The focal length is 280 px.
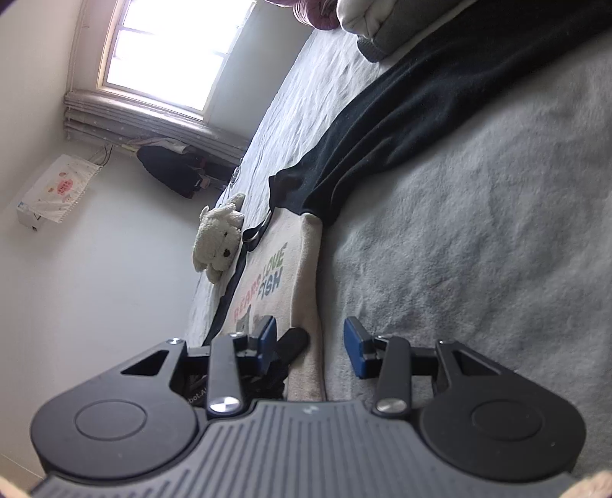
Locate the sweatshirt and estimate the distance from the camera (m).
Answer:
(303, 268), 0.222 m

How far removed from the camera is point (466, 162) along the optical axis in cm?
12.0

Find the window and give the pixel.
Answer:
[172, 50]

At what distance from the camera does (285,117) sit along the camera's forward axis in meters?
0.723

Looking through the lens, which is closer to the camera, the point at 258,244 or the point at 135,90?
the point at 258,244

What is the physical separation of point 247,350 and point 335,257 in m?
0.127

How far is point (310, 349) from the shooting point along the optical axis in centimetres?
18.9

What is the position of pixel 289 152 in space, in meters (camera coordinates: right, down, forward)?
(-0.035, -0.188, 0.505)

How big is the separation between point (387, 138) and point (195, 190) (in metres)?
2.788

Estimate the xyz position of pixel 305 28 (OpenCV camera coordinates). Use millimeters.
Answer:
(-21, -1820, 1772)

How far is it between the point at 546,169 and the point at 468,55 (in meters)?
0.102

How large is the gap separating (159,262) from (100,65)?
2.158m

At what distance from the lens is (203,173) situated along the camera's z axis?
8.560ft

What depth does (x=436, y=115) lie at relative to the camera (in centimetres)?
14.4

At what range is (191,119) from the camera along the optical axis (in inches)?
95.13

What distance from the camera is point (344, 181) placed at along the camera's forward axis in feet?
0.706

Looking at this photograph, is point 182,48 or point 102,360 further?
point 182,48

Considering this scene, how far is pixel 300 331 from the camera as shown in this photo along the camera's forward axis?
19.7 cm

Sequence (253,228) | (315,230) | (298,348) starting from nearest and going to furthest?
(298,348) → (315,230) → (253,228)

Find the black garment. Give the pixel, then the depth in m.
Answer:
[402, 126], 0.180 m

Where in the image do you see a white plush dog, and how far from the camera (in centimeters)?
[220, 238], 67.1 centimeters
